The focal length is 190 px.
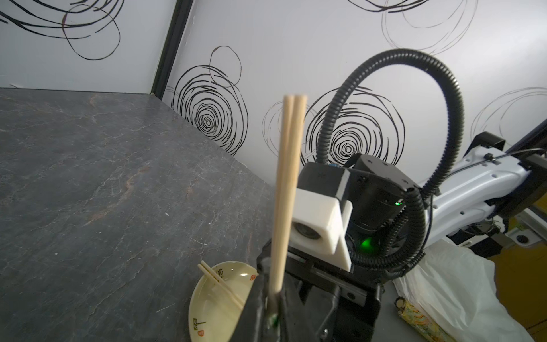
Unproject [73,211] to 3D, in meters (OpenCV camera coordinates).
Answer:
(-0.285, 0.052, 0.275)

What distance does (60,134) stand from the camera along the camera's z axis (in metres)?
0.354

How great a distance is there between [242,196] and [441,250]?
2.091 feet

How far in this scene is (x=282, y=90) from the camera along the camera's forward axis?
23.96 inches

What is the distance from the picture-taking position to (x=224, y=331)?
0.269 m

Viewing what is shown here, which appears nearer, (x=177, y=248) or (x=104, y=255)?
(x=104, y=255)

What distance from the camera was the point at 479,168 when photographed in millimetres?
274

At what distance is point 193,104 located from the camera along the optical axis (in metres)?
0.702

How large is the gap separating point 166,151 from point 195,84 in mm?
308

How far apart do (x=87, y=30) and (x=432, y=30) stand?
0.834 meters

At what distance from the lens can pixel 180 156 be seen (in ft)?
1.659

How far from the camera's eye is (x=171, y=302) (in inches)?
10.28

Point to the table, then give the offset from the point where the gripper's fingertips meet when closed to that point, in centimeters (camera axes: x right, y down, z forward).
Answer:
(88, 177), offset (-31.0, -4.3, 22.8)

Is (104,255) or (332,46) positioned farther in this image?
(332,46)

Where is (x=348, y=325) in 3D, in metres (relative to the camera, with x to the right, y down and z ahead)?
(0.061, 0.113, 0.151)

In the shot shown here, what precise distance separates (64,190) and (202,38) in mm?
558

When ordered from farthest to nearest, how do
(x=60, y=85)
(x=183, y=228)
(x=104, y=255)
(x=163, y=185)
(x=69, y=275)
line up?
(x=60, y=85) > (x=163, y=185) > (x=183, y=228) > (x=104, y=255) > (x=69, y=275)

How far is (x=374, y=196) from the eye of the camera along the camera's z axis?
17.9cm

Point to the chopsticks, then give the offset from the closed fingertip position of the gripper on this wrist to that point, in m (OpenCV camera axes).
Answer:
[287,183], offset (0.005, -0.047, -0.033)
